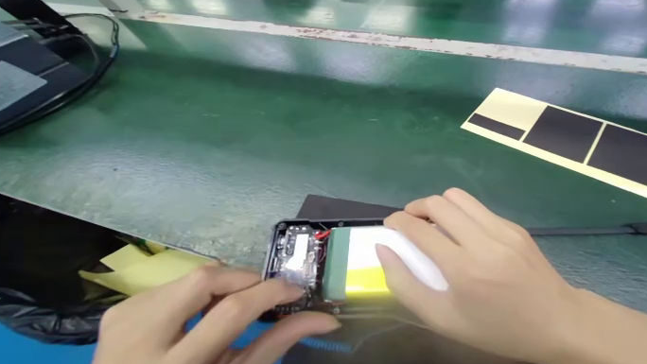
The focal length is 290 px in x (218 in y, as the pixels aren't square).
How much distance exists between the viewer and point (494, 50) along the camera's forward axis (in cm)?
35.1

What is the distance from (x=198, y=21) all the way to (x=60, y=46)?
21.6 centimetres

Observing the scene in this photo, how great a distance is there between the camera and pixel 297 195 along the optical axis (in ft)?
1.012

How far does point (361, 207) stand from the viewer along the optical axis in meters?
0.291

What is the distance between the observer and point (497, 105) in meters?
0.308

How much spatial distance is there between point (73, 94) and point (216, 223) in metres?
0.381

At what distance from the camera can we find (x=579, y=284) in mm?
228

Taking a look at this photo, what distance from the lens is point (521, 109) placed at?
29.8 centimetres

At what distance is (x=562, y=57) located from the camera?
32.2 centimetres

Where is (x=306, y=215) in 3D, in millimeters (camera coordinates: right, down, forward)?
(-13, 39, 299)

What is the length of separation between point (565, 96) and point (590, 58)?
108mm

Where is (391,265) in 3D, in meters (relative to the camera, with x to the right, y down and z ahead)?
(0.043, 0.066, 0.199)

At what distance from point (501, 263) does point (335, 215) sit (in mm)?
158

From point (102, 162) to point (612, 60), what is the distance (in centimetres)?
67.4

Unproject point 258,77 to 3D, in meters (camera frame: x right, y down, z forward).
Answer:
(-0.094, -0.197, 0.406)

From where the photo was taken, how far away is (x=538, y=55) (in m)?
0.330

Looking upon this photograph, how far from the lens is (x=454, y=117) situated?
31.0cm
